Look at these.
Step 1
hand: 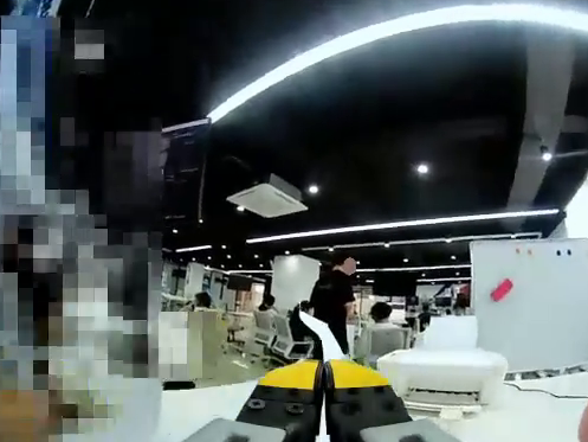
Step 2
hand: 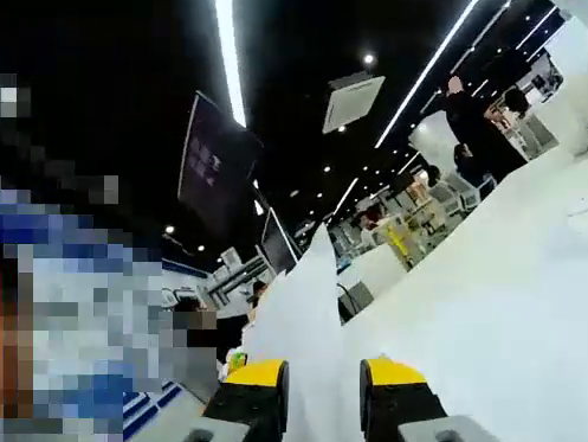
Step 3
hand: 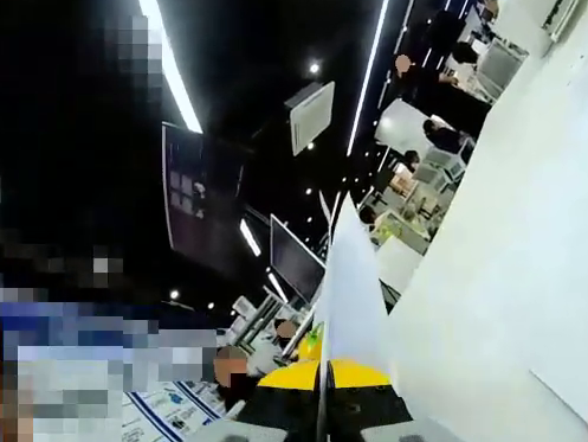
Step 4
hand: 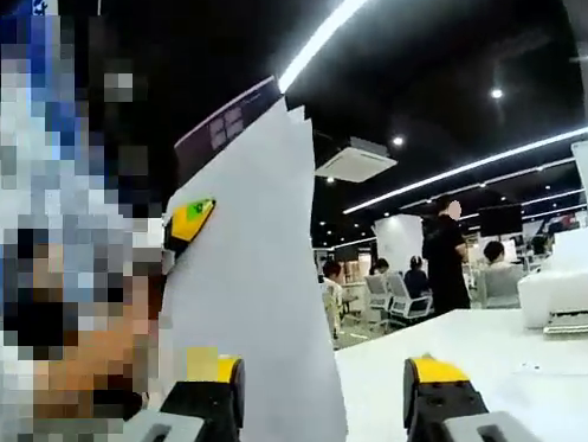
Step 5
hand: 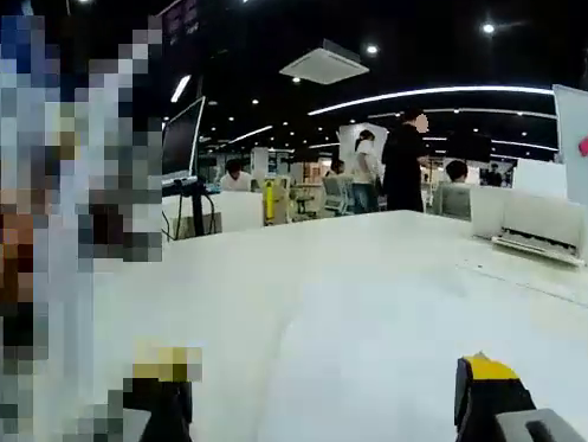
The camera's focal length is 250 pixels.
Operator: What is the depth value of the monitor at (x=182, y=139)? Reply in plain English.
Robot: Roughly 0.71 m from the viewpoint.
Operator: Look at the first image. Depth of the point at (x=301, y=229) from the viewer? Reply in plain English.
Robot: About 5.15 m from the camera.
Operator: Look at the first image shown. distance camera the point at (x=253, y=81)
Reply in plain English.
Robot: I'd estimate 1.71 m.
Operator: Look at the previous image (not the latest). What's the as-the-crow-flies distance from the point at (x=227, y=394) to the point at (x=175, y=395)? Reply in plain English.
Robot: approx 0.02 m
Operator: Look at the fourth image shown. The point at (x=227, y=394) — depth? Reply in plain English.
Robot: 0.07 m from the camera.
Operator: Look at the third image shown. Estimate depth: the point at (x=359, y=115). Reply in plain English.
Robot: I'd estimate 4.68 m.
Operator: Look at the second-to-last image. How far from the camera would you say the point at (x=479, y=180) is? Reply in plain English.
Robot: About 4.13 m from the camera.
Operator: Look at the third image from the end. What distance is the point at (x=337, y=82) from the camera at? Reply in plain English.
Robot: The depth is 3.57 m.
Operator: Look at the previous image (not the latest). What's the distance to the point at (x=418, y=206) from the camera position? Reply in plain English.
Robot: That's 5.64 m.
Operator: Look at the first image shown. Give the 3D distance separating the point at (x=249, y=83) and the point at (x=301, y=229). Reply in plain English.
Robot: It comes to 3.67 m.
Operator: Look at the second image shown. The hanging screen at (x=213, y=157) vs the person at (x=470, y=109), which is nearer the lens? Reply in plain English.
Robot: The hanging screen is in front.
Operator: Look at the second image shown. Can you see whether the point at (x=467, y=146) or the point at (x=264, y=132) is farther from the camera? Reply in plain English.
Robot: The point at (x=264, y=132), I'd say.
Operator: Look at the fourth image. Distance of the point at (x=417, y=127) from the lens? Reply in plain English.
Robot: Somewhere near 2.92 m.
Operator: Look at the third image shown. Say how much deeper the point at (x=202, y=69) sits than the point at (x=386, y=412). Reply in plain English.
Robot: It's 1.90 m deeper.
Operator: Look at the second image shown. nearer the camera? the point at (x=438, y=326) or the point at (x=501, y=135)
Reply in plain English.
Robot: Looks like the point at (x=438, y=326).
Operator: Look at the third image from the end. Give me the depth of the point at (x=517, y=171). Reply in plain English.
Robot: That's 0.24 m.
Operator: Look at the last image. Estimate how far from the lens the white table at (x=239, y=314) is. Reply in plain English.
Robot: It's about 0.23 m away.
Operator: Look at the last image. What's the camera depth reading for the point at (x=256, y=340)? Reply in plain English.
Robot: 0.19 m from the camera.
